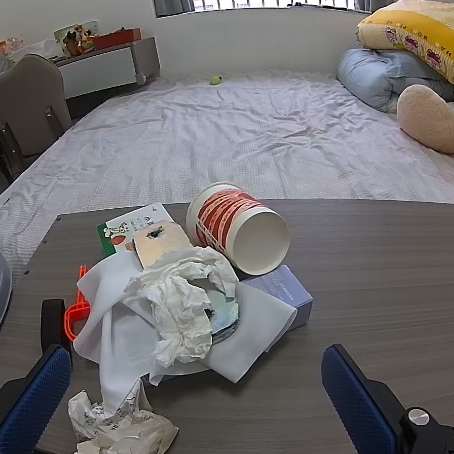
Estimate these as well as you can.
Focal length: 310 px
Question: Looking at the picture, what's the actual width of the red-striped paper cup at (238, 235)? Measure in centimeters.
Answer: The red-striped paper cup at (238, 235): about 5.2 cm.

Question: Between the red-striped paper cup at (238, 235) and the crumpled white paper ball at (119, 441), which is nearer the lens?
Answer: The crumpled white paper ball is closest.

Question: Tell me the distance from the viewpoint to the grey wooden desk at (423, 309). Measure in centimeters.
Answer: Close to 23.2 cm.

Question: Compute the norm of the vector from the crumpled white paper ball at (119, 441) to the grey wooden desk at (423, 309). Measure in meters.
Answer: Just about 0.275 m.

